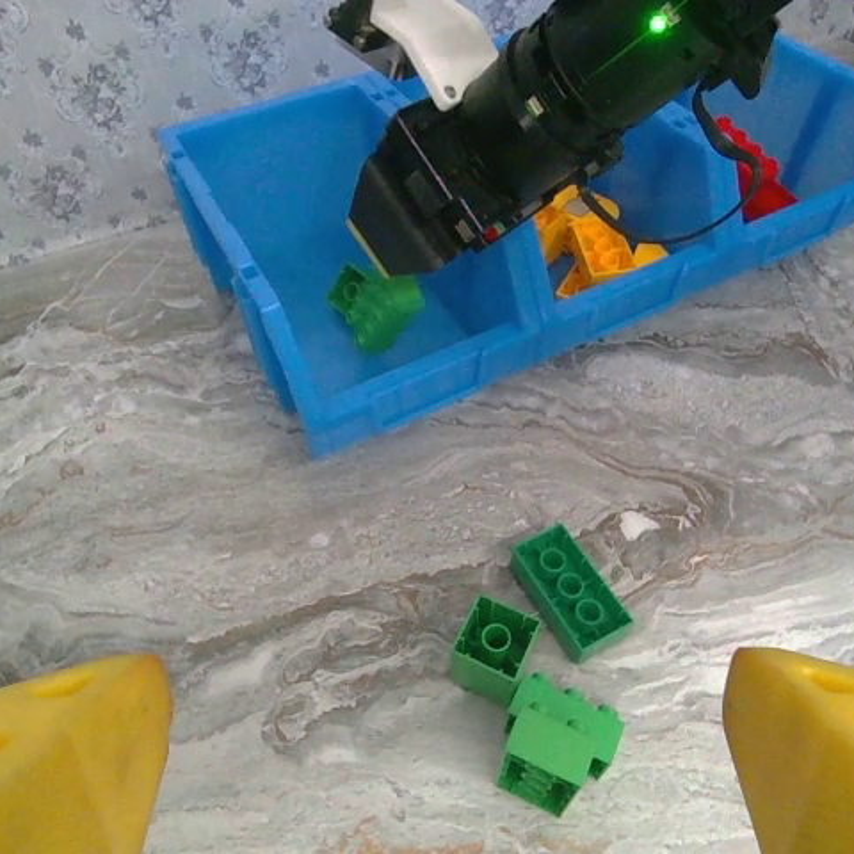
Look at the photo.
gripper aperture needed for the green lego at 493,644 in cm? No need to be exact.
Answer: 3 centimetres
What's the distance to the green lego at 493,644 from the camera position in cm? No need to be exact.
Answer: 33 centimetres
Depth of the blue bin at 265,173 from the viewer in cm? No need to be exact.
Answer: 50 centimetres
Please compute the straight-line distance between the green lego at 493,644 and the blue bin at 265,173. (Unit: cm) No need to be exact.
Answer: 37 centimetres
